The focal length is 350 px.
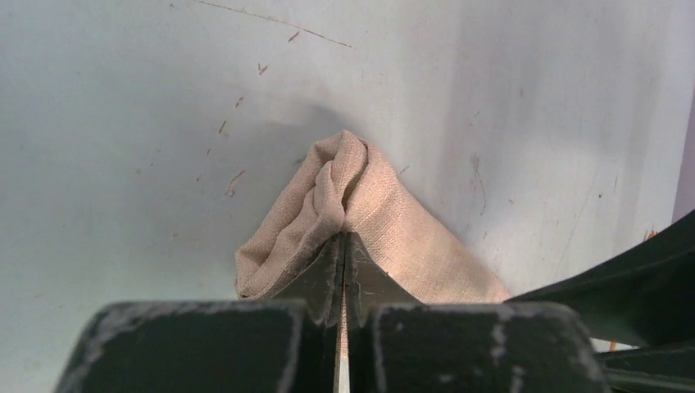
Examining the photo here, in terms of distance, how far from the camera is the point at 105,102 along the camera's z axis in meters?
0.103

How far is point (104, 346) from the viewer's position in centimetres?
3.2

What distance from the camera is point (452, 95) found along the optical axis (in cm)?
19.9

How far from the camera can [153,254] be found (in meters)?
0.115

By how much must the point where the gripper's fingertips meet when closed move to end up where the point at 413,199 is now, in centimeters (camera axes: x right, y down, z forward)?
(3.4, -1.7, 2.9)

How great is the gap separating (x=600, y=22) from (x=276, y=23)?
32.7cm

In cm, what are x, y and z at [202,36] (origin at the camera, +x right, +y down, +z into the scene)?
(-4.9, -5.4, 11.6)

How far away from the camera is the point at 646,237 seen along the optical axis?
1.656 ft

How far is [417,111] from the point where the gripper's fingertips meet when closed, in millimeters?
81

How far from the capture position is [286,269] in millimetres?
126

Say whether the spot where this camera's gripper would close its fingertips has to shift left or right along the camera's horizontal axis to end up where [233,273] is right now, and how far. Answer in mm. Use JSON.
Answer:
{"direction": "left", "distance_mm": 42}

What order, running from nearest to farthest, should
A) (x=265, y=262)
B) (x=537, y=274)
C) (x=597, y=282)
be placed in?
(x=265, y=262) < (x=597, y=282) < (x=537, y=274)

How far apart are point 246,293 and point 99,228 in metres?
0.052

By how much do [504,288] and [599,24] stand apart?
258mm

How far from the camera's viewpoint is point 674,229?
16.2 cm

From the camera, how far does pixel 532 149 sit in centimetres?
26.4

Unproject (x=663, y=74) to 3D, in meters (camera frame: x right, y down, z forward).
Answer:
(0.410, -0.161, 0.455)

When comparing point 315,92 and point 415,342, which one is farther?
point 315,92

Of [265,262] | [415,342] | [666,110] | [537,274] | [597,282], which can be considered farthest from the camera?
[666,110]

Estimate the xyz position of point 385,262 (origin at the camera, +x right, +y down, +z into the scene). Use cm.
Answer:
(1.7, 3.0, 16.5)

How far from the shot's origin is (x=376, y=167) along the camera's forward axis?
0.146 m

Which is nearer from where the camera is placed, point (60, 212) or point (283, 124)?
point (60, 212)

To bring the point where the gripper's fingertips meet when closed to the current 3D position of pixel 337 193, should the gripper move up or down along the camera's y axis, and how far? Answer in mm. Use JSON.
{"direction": "up", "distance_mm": 20}

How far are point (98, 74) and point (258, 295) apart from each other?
8.6cm

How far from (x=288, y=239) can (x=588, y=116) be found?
323mm

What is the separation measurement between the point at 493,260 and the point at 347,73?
0.565 ft

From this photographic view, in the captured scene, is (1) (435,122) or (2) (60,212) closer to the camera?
(2) (60,212)
